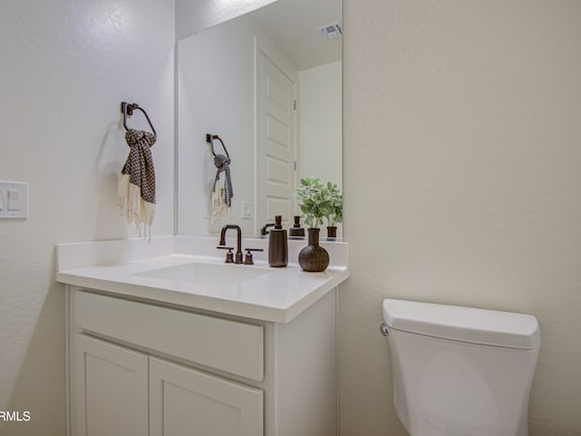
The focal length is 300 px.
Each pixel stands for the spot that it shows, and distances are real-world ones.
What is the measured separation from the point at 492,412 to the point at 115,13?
200cm

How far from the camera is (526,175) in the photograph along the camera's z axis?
3.08ft

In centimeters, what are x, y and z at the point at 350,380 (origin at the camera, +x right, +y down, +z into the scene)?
(24, 64, 117)

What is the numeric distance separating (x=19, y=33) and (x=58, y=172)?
476 mm

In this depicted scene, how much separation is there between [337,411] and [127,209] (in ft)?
3.89

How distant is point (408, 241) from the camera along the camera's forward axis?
3.56ft

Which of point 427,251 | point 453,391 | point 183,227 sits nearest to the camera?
point 453,391

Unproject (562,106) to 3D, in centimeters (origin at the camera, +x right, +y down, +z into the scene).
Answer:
(82, -34, 90)

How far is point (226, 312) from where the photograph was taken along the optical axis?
29.4 inches

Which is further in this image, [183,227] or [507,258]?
[183,227]

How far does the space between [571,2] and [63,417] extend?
2215mm

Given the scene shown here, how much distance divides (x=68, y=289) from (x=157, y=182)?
619 millimetres

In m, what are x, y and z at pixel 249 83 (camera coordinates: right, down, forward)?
(-0.20, -0.64, 1.40)

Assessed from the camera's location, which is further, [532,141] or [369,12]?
[369,12]

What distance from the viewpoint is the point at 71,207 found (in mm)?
1138

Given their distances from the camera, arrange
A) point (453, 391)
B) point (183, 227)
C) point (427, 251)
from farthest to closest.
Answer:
point (183, 227) > point (427, 251) > point (453, 391)

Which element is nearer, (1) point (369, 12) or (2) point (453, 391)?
(2) point (453, 391)

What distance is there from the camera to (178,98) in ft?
5.21

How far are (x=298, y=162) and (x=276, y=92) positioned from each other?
1.13ft

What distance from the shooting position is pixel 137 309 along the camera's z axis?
35.7 inches

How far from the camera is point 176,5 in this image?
5.26 ft

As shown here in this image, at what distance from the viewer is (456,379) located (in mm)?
842

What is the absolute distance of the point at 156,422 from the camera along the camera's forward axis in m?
0.87
